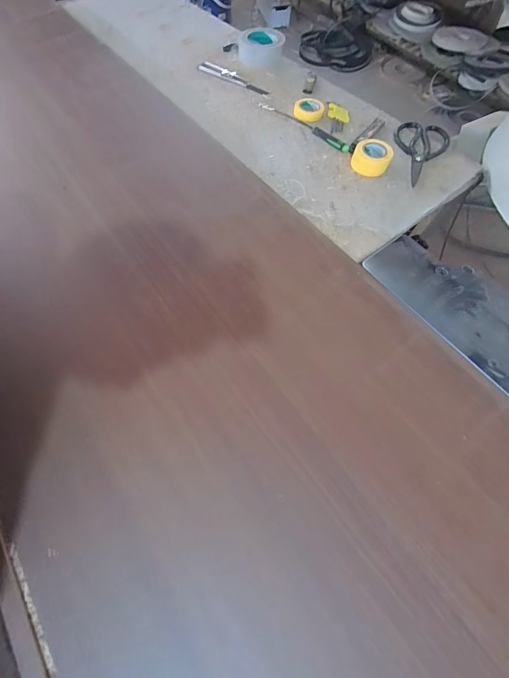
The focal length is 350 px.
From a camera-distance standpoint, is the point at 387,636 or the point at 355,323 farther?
the point at 355,323

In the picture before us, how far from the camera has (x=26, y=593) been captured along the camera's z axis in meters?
0.362

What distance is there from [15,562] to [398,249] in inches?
24.68

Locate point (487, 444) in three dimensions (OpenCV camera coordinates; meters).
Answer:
(0.256, 0.108, 0.459)

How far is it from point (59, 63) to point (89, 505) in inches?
36.98

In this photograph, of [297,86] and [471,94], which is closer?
[297,86]

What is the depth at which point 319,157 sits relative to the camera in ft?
2.134

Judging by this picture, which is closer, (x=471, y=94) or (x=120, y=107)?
(x=120, y=107)

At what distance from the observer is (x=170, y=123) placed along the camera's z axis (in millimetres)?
646

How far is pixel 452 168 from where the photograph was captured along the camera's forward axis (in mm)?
655

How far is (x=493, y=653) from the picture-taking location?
39.5cm

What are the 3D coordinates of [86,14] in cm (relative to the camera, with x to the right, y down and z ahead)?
(-46.1, -90.8, 77.3)

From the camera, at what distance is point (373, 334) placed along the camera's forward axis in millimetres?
495

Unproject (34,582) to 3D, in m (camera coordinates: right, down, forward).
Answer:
(-0.217, 0.229, 0.354)

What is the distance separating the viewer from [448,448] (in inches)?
17.79

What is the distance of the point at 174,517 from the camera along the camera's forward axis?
40.9cm

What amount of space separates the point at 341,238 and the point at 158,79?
614mm

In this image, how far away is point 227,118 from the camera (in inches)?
27.01

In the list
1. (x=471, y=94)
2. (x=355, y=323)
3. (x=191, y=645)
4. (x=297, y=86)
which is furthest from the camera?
(x=471, y=94)

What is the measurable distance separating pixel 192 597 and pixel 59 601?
0.129m

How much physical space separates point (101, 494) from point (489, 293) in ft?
1.854

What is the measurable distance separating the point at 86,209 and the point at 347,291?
44.9 centimetres

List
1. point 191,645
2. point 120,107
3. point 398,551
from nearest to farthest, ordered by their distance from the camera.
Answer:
point 191,645
point 398,551
point 120,107
